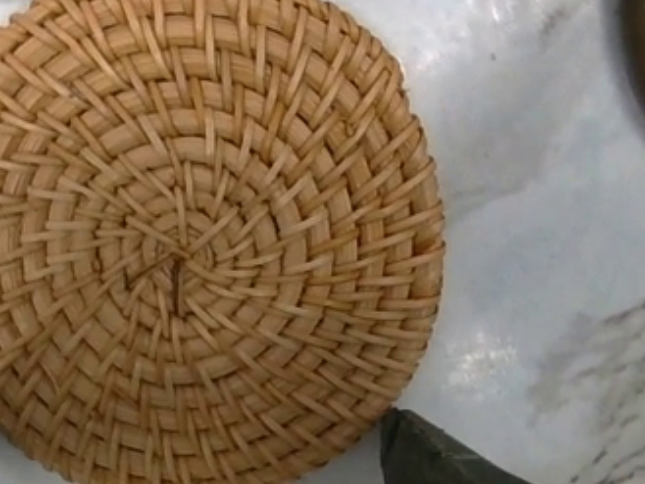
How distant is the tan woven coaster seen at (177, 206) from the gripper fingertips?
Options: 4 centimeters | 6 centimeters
4 centimeters
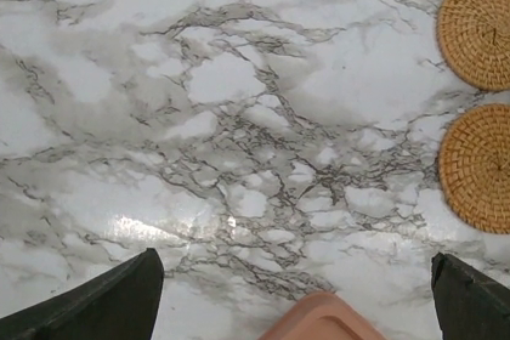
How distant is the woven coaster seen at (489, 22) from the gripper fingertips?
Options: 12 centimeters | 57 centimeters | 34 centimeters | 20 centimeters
34 centimeters
